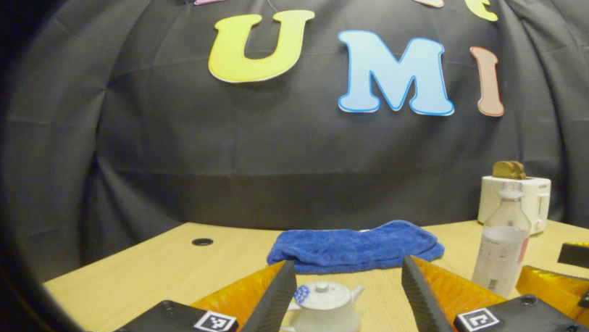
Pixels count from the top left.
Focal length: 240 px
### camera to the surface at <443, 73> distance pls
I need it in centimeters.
The camera is separated from the surface at <443, 73> by 59.5 centimeters.

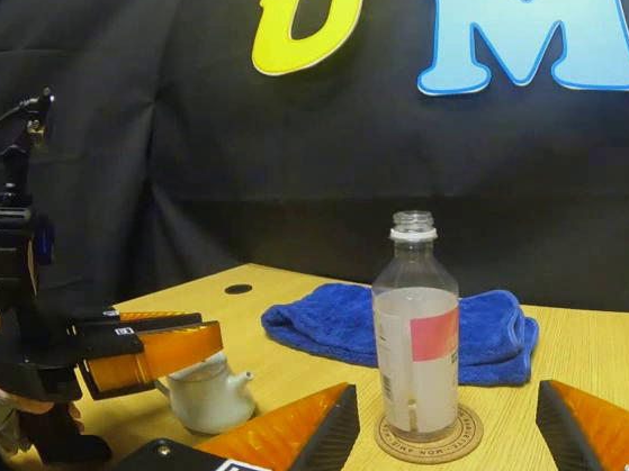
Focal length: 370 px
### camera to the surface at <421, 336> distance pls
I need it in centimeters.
The camera is separated from the surface at <421, 336> by 20.2 centimeters.

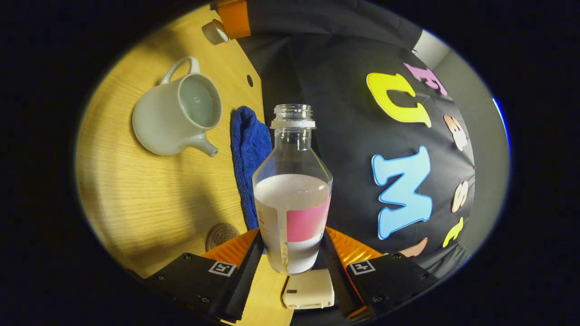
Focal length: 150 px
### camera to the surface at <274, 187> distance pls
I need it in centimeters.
The camera is separated from the surface at <274, 187> by 8.3 centimeters.

